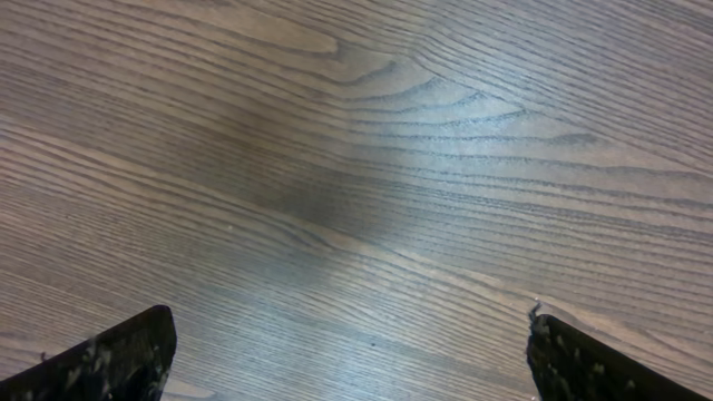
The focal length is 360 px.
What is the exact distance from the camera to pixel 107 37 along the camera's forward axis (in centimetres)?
23.6

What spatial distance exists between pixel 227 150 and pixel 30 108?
0.137 meters

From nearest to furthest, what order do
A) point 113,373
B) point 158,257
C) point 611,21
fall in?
1. point 113,373
2. point 611,21
3. point 158,257

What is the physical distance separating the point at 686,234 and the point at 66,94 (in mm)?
449

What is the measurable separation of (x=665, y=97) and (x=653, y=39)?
0.039m

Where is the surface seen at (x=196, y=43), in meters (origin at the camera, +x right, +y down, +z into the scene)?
(-0.106, -0.104, 0.236)

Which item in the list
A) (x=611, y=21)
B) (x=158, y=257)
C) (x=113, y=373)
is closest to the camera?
(x=113, y=373)

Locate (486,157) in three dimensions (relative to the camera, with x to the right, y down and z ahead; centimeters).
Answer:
(8.9, -3.0, 25.1)

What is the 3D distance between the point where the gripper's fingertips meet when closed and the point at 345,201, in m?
0.166

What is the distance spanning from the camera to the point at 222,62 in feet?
0.783

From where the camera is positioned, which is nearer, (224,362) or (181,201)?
(181,201)

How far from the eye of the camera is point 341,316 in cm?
27.6

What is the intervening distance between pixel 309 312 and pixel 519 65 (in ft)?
0.753

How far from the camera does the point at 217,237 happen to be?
264mm

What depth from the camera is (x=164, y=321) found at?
90 millimetres

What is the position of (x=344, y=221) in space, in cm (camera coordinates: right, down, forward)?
(-0.9, 1.4, 26.1)

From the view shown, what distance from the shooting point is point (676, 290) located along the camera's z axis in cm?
27.0

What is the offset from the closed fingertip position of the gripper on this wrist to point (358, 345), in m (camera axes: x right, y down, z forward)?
(0.001, 0.079, 0.186)

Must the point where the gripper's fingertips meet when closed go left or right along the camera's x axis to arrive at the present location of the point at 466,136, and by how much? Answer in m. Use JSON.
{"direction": "right", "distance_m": 0.075}

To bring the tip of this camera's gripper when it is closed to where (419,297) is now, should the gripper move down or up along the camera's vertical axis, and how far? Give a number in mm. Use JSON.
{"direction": "down", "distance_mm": 39}

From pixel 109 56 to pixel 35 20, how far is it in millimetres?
50

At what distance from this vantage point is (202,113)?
245mm

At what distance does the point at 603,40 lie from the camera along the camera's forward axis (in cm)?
23.4

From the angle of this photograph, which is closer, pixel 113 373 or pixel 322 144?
pixel 113 373

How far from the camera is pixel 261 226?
0.262 metres

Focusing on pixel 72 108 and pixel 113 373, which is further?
pixel 72 108

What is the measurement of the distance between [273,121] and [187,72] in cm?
6.5
